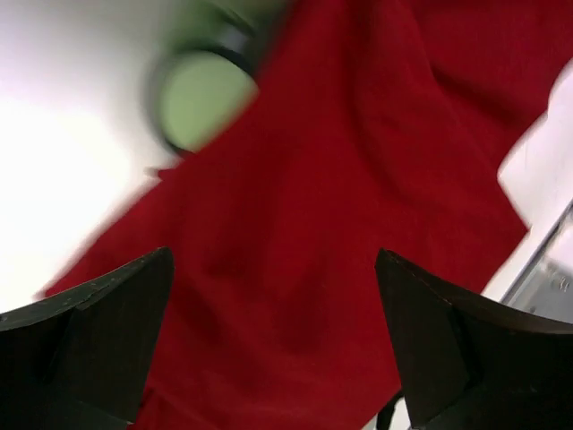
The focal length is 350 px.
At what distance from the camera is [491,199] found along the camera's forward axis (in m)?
0.23

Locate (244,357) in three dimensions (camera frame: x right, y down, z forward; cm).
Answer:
(-3.1, 10.0, 24.4)

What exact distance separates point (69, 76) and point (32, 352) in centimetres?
16.8

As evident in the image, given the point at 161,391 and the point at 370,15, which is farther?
the point at 161,391

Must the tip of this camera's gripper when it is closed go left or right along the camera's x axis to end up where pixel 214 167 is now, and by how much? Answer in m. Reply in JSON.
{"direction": "left", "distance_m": 0.035}

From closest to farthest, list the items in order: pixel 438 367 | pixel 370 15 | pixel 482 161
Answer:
pixel 438 367 → pixel 370 15 → pixel 482 161

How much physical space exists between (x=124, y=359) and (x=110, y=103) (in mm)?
144

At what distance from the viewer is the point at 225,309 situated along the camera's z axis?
0.23 m

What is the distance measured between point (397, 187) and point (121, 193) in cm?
16.9

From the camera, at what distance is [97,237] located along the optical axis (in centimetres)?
21.2

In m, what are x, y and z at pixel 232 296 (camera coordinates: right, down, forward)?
(-0.038, 0.053, 0.229)

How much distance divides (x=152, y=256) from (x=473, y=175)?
194mm

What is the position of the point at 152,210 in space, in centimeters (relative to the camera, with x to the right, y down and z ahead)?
(-8.0, -0.3, 20.4)

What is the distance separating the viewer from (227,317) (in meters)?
0.23

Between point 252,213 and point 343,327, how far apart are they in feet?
0.34

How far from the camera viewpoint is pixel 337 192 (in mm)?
217

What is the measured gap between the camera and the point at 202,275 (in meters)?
0.22

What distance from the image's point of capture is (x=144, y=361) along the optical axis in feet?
0.40

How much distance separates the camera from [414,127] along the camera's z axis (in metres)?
0.21

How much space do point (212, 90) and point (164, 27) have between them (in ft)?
0.20

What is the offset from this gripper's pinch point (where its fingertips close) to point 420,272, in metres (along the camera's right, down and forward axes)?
(0.049, 0.000, -0.035)

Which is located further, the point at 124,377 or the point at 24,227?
the point at 24,227

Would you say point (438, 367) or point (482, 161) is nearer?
point (438, 367)

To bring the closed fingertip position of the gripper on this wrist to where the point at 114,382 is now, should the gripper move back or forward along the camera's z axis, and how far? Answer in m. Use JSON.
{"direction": "back", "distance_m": 0.049}

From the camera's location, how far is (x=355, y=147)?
0.691 feet

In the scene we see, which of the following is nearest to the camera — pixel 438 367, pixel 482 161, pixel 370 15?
pixel 438 367

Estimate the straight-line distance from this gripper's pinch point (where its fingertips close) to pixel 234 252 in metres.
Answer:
0.08
